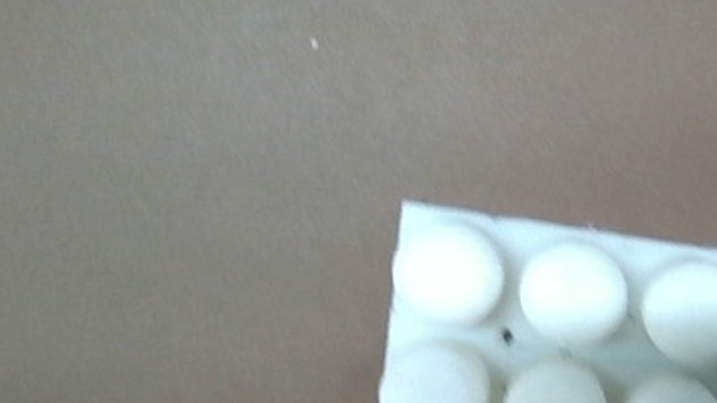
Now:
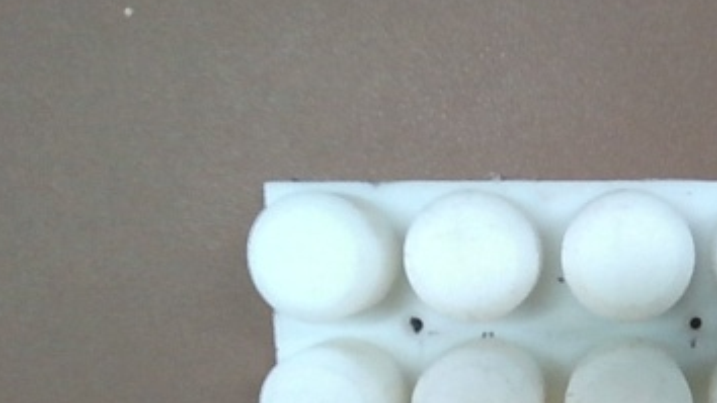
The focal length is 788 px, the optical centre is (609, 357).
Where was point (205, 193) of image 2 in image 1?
[350, 201]
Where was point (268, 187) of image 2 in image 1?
[405, 204]
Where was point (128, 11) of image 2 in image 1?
[315, 43]
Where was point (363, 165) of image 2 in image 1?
[486, 199]
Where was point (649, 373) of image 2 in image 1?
out of view
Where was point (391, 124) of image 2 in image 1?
[515, 170]
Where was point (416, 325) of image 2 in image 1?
[506, 336]
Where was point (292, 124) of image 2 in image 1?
[433, 157]
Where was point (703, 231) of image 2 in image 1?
out of view
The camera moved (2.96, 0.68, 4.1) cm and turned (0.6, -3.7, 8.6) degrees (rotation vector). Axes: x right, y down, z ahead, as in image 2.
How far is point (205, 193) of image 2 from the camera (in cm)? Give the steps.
Match in image 1: (350, 201)
Lens distortion: small
Corrected for the turn = (350, 201) rotated by (-0.6, 3.7, -8.6) degrees = (386, 248)
Disparity in x = 386 − 205 = 181 px
Pixels from centre = 386 − 609 = -223 px
Depth = (focal length × move right − pixels from centre × move ahead) ÷ disparity = (788 × 2.96 − (-223) × 4.1) ÷ 181 = (2332.48 − (-914.3)) ÷ 181 = 3246.78 ÷ 181 = 17.9 cm
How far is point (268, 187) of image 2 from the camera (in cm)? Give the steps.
Match in image 1: (405, 204)
Lens distortion: small
Corrected for the turn = (405, 204) rotated by (-0.6, 3.7, -8.6) degrees = (439, 243)
Disparity in x = 439 − 268 = 171 px
Pixels from centre = 439 − 609 = -170 px
Depth = (focal length × move right − pixels from centre × move ahead) ÷ disparity = (788 × 2.96 − (-170) × 4.1) ÷ 171 = (2332.48 − (-697)) ÷ 171 = 3029.48 ÷ 171 = 17.7 cm
